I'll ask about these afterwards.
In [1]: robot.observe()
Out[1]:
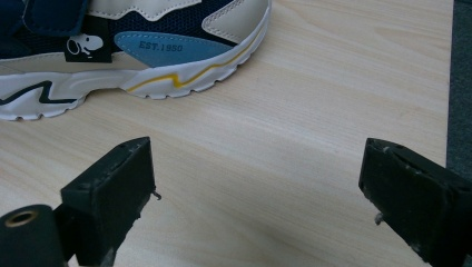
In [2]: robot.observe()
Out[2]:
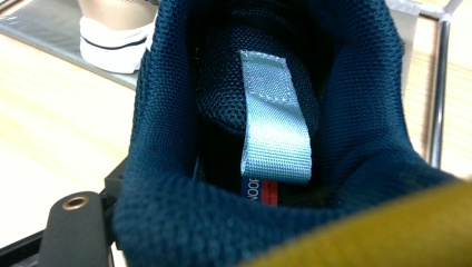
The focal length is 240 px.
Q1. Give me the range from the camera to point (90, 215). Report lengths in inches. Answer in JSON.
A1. {"answer_in": 2.7}

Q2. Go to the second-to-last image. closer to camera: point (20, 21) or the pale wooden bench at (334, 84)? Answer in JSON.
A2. {"answer": "point (20, 21)"}

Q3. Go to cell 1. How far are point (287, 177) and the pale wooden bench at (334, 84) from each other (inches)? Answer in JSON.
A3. {"answer_in": 3.2}

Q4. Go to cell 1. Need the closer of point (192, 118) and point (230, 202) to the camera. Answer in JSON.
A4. {"answer": "point (230, 202)"}

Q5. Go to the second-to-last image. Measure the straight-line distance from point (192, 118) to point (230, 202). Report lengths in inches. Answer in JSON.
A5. {"answer_in": 2.5}

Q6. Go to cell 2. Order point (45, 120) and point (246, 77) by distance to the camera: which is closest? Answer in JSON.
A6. {"answer": "point (246, 77)"}

